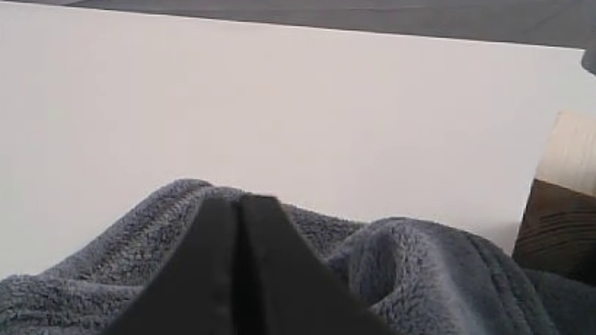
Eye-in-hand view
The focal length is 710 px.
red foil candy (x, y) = can't see any red foil candy
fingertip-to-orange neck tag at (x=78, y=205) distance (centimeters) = not in view
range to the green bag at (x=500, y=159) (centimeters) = not in this picture
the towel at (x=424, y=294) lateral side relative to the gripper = right
